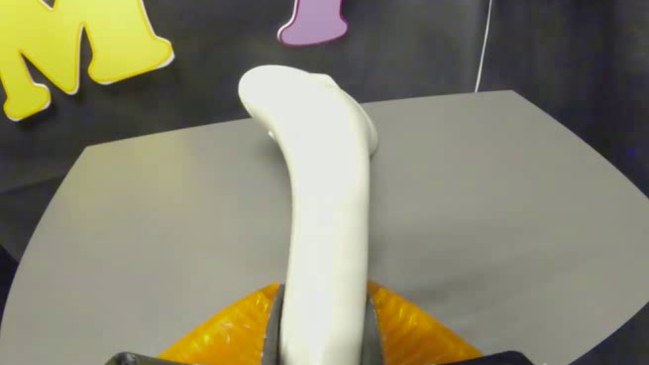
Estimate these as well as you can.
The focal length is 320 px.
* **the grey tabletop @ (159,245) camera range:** 17.8 cm
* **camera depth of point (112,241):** 17.9 cm
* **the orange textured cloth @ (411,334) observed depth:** 9.9 cm
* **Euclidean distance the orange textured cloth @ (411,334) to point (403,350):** 1.1 cm
